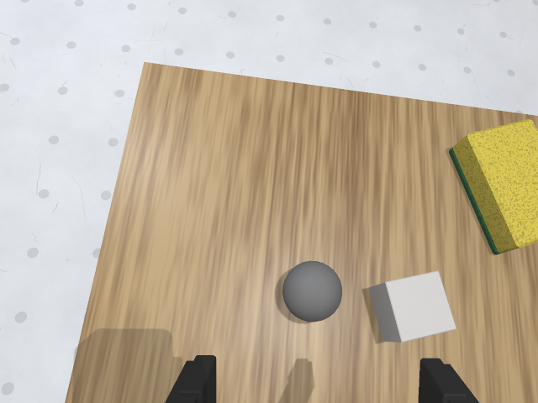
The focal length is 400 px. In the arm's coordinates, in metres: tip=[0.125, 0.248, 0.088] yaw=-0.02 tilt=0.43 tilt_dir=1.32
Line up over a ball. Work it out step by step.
Ball: at (312, 291)
Spot straight below the gripper: (282, 356)
Error right in the image ≈ 0.014 m
Error up in the image ≈ 0.040 m
Image right, in the arm's axes = (cos(yaw), sin(yaw)) = (cos(-0.02), sin(-0.02)) = (1.000, -0.020)
Image up, in the arm's axes = (-sin(yaw), cos(yaw)) = (0.020, 1.000)
Move = error right * image right + error up * image up = 0.014 * (1.000, -0.020) + 0.040 * (0.020, 1.000) = (0.015, 0.040) m
Target = tip + move = (0.125, 0.248) + (0.015, 0.040) = (0.140, 0.288) m
Distance to move = sqrt(0.015^2 + 0.040^2) = 0.043 m
Lined up before moving (within 0.02 m)? 0.043 >= 0.02, so no
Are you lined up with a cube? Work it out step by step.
Cube: at (412, 307)
Spot straight below the gripper: (282, 356)
Error right in the image ≈ 0.078 m
Error up in the image ≈ 0.032 m
Image right, in the arm's axes = (cos(yaw), sin(yaw)) = (cos(-0.02), sin(-0.02)) = (1.000, -0.020)
Image up, in the arm's axes = (-sin(yaw), cos(yaw)) = (0.020, 1.000)
Move = error right * image right + error up * image up = 0.078 * (1.000, -0.020) + 0.032 * (0.020, 1.000) = (0.079, 0.030) m
Target = tip + move = (0.125, 0.248) + (0.079, 0.030) = (0.204, 0.278) m
Distance to move = sqrt(0.079^2 + 0.030^2) = 0.085 m
Lined up (within 0.02 m)? 0.085 >= 0.02, so no
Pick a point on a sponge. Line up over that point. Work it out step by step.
Sponge: at (514, 186)
Spot straight below the gripper: (282, 356)
Error right in the image ≈ 0.167 m
Error up in the image ≈ 0.120 m
Image right, in the arm's axes = (cos(yaw), sin(yaw)) = (cos(-0.02), sin(-0.02)) = (1.000, -0.020)
Image up, in the arm's axes = (-sin(yaw), cos(yaw)) = (0.020, 1.000)
Move = error right * image right + error up * image up = 0.167 * (1.000, -0.020) + 0.120 * (0.020, 1.000) = (0.169, 0.117) m
Target = tip + move = (0.125, 0.248) + (0.169, 0.117) = (0.294, 0.365) m
Distance to move = sqrt(0.169^2 + 0.117^2) = 0.206 m
Lined up before moving (within 0.02 m)? 0.206 >= 0.02, so no
